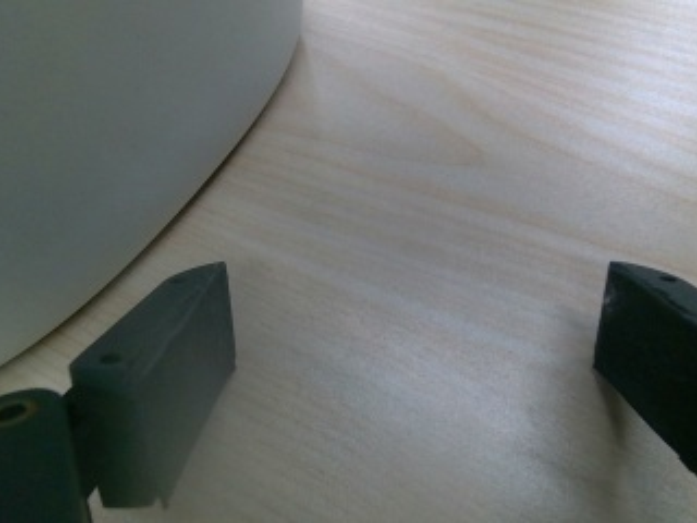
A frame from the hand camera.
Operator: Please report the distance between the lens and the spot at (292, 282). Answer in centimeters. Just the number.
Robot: 11.5
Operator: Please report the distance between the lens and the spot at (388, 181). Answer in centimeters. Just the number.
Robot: 12.8
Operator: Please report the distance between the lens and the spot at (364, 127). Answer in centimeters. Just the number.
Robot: 13.7
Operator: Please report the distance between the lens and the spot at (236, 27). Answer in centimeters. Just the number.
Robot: 11.6
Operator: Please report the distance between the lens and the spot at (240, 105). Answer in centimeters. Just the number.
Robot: 12.9
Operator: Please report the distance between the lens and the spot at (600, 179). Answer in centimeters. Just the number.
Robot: 12.5
